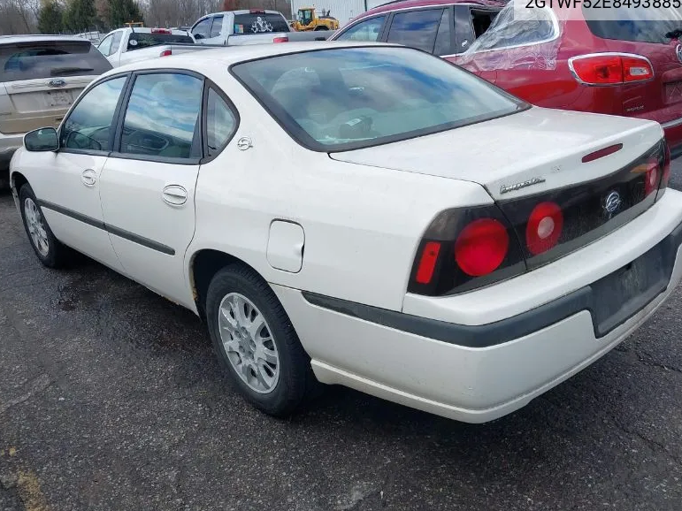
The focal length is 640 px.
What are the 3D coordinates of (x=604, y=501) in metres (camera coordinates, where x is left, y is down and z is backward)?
(-0.88, 0.82, -2.13)

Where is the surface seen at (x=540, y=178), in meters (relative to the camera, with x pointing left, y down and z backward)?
(-0.63, -0.24, -2.02)

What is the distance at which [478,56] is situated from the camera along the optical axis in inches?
224

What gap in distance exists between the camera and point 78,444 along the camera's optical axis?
2.69 meters

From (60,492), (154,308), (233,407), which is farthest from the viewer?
(154,308)

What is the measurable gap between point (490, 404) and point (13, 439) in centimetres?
205

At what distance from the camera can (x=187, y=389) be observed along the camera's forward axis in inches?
120

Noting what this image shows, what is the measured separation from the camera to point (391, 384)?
2.11m

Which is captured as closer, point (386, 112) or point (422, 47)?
point (386, 112)

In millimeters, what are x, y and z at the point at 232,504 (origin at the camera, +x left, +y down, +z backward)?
(385, 881, -2276)

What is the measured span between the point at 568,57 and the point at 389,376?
361cm

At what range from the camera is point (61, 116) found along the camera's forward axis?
6.97 metres

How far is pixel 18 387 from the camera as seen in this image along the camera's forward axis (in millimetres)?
3178

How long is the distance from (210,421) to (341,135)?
1338 millimetres

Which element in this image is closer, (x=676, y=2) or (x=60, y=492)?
(x=60, y=492)

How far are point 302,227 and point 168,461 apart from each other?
3.62 ft

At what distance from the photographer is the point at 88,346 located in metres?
3.58

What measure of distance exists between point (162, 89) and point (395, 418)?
1951mm

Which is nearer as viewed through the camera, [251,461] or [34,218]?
[251,461]

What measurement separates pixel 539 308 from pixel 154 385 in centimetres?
197

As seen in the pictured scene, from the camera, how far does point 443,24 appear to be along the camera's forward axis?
642cm

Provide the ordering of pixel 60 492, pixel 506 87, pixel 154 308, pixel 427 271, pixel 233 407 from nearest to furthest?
pixel 427 271
pixel 60 492
pixel 233 407
pixel 154 308
pixel 506 87

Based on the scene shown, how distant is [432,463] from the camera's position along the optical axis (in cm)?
240
